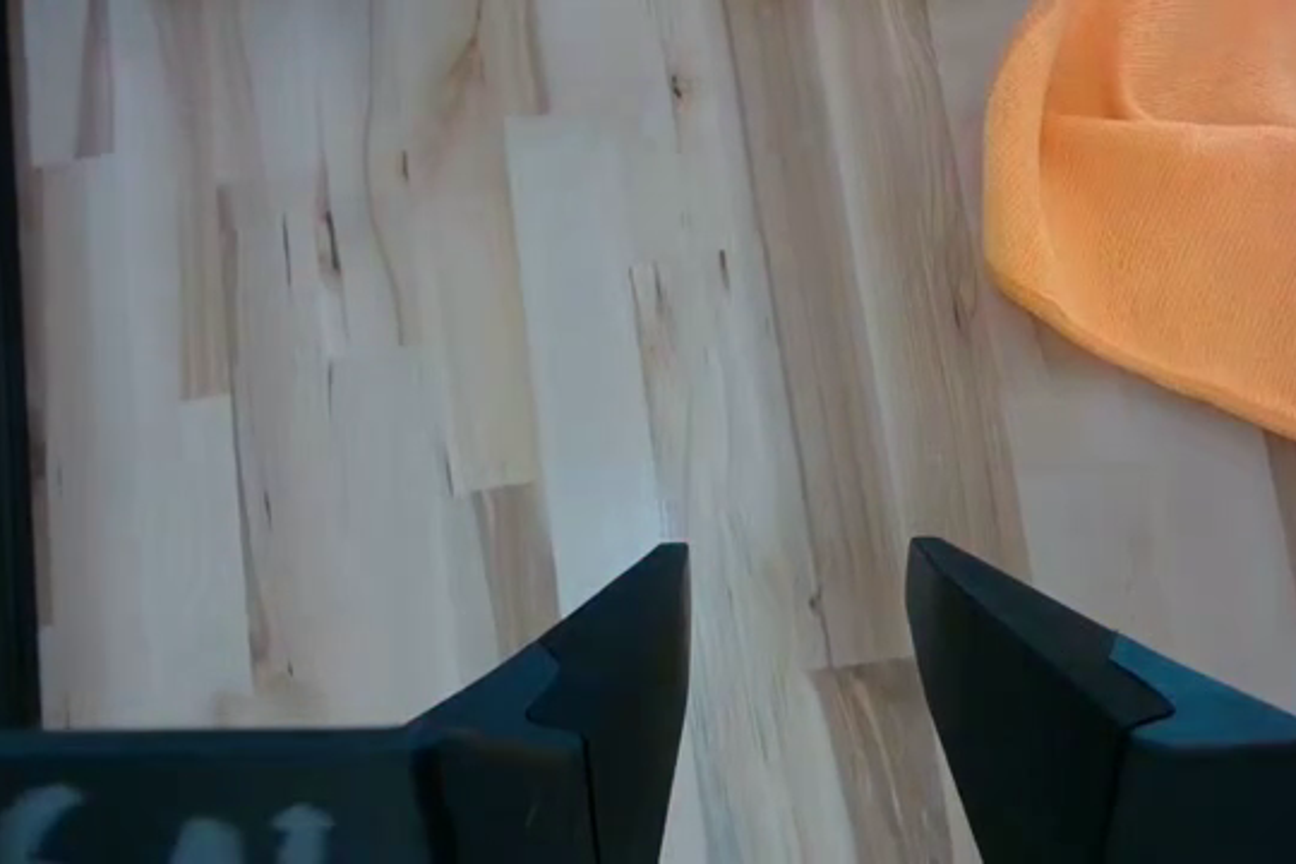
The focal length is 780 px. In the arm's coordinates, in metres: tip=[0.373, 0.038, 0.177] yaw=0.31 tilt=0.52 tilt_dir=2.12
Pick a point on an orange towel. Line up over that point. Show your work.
Orange towel: pixel (1246, 265)
Where the gripper would land: (819, 568)
Error right in the image ≈ 0.150 m
Error up in the image ≈ 0.101 m
Image right, in the arm's axes = (cos(yaw), sin(yaw)) = (cos(0.31), sin(0.31)) = (0.952, 0.305)
Image up, in the arm's axes = (-sin(yaw), cos(yaw)) = (-0.305, 0.952)
Move = error right · image right + error up · image up = 0.150 · (0.952, 0.305) + 0.101 · (-0.305, 0.952) = (0.112, 0.142) m
Target = tip + move = (0.373, 0.038) + (0.112, 0.142) = (0.485, 0.180) m
Length of the move = √(0.112² + 0.142²) = 0.181 m
Lined up to begin with (within 0.02 m)? 0.181 ≥ 0.02, so no
